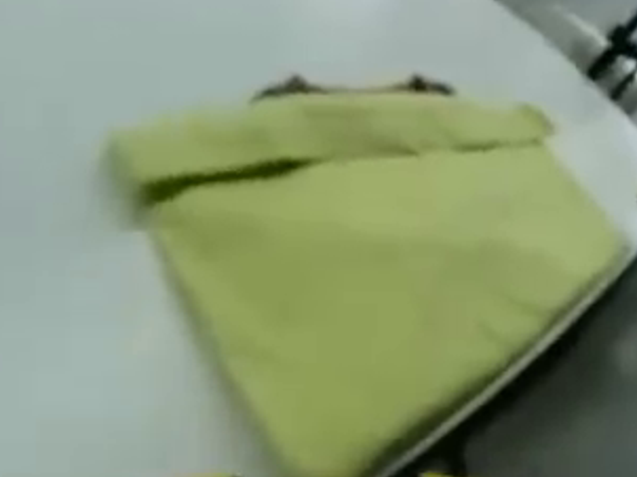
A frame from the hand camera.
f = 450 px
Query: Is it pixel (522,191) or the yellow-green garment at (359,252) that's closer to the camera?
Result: yellow-green garment at (359,252)
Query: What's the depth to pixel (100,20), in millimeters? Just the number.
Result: 269
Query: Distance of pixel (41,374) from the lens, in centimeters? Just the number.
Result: 12.1
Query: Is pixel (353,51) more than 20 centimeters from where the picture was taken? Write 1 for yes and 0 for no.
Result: 1
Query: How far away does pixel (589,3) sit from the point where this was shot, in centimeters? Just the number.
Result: 340.7
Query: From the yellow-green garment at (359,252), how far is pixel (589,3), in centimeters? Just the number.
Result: 480.3
